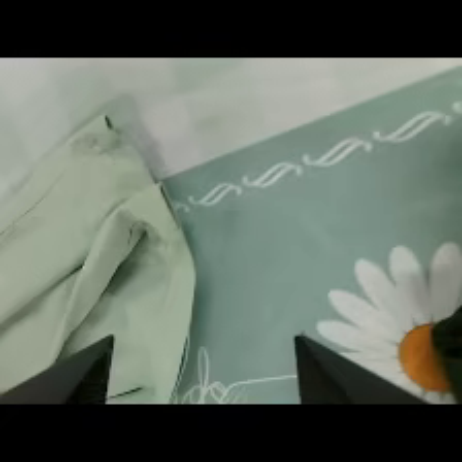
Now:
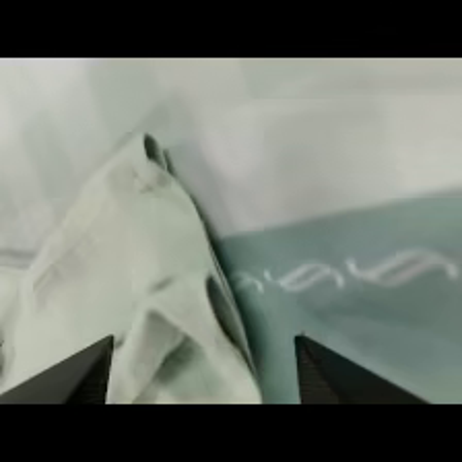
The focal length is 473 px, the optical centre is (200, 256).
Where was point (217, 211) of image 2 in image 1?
[156, 162]
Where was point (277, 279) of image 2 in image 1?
[198, 200]
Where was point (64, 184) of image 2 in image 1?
[23, 166]
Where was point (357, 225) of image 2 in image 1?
[246, 153]
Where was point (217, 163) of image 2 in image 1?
[157, 129]
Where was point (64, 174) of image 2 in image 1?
[24, 158]
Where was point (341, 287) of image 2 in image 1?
[239, 195]
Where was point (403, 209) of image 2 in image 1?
[269, 138]
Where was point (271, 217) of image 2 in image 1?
[194, 159]
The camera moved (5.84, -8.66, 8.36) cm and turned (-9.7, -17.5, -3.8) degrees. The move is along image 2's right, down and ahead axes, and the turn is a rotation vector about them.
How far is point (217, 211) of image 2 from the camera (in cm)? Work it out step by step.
Match in image 1: (156, 162)
Lens distortion: small
Corrected for the turn = (156, 162) rotated by (9.7, 17.5, 3.8) degrees = (314, 73)
Parallax in y = 73 - 211 = -138 px
Pixels from centre = 73 - 256 = -183 px
Depth = (focal length × move down - pixels from centre × move ahead) / parallax = (473 × (-8.66) - (-183) × 8.36) / (-138) = (-4096.18 - (-1529.88)) / (-138) = -2566.3 / (-138) = 18.6 cm
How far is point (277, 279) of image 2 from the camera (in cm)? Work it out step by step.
Match in image 1: (198, 200)
Lens distortion: small
Corrected for the turn = (198, 200) rotated by (9.7, 17.5, 3.8) degrees = (357, 116)
Parallax in y = 116 - 279 = -163 px
Pixels from centre = 116 - 256 = -140 px
Depth = (focal length × move down - pixels from centre × move ahead) / parallax = (473 × (-8.66) - (-140) × 8.36) / (-163) = (-4096.18 - (-1170.4)) / (-163) = -2925.78 / (-163) = 17.9 cm
